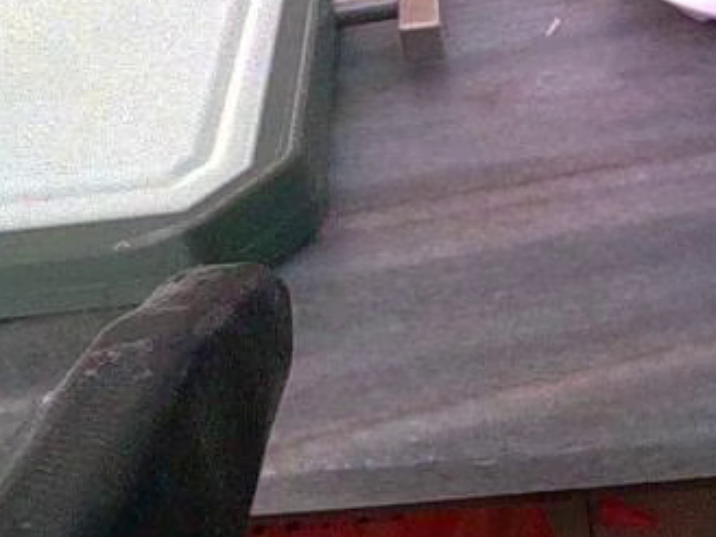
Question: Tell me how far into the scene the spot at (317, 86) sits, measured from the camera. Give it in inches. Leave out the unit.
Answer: 8.7

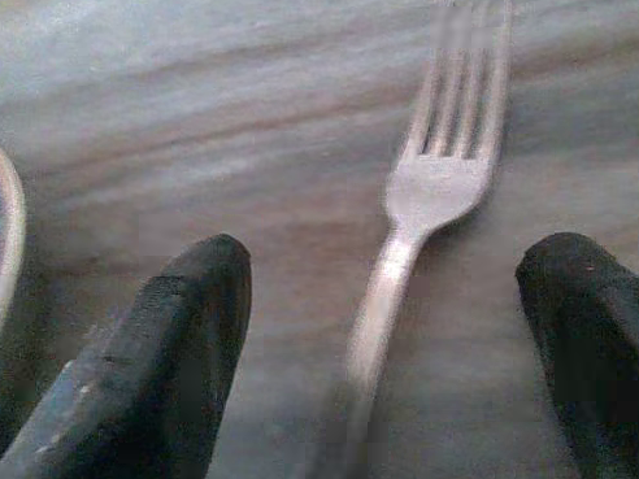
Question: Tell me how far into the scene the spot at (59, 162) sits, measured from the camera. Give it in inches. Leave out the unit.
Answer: 6.6

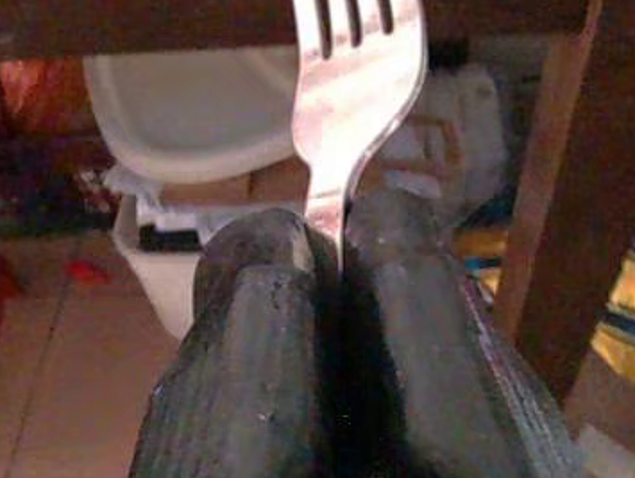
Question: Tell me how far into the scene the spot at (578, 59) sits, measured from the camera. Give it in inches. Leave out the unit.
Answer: 14.5

